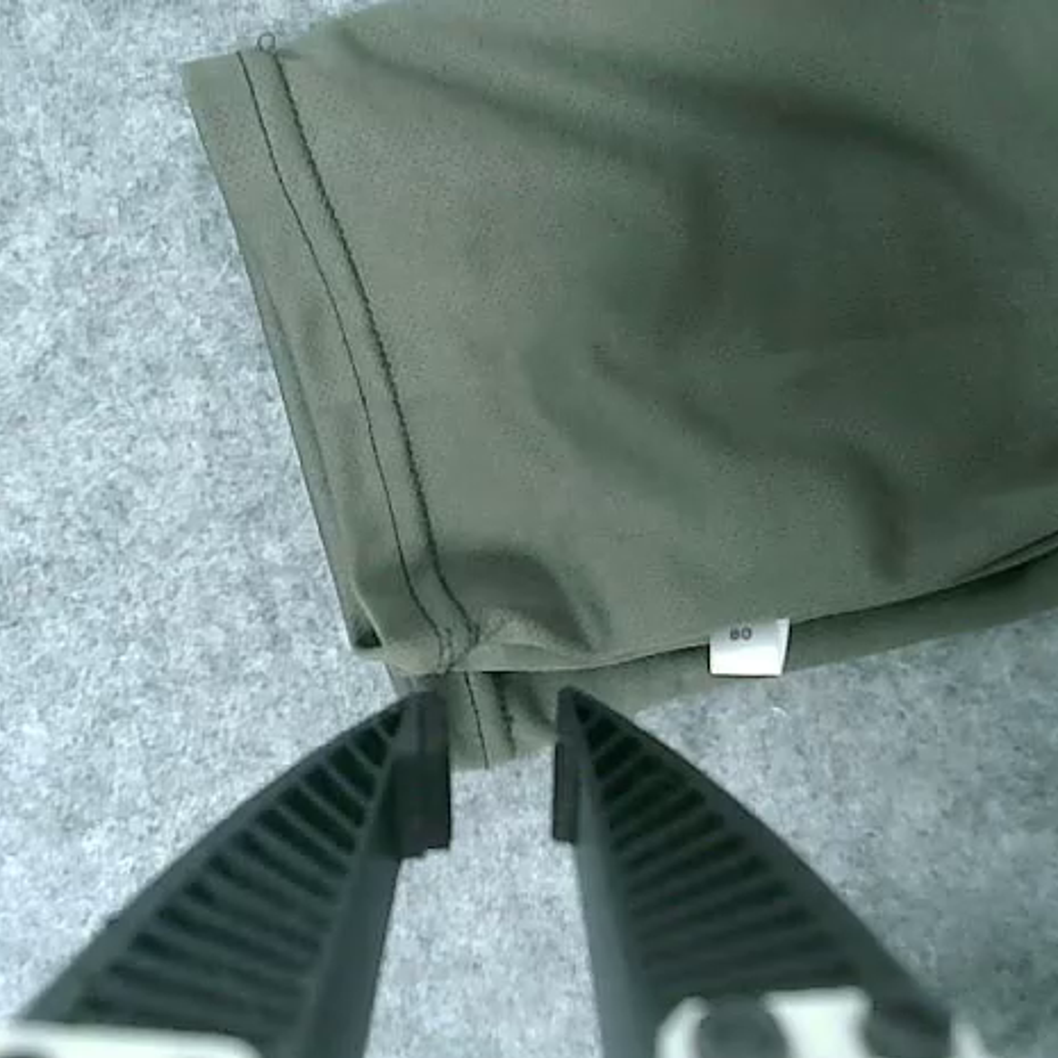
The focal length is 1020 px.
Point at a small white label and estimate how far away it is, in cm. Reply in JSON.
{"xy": [747, 651], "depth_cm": 22.5}
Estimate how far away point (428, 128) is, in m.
0.221
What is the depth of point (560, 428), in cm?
22.4
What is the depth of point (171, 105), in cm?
22.8
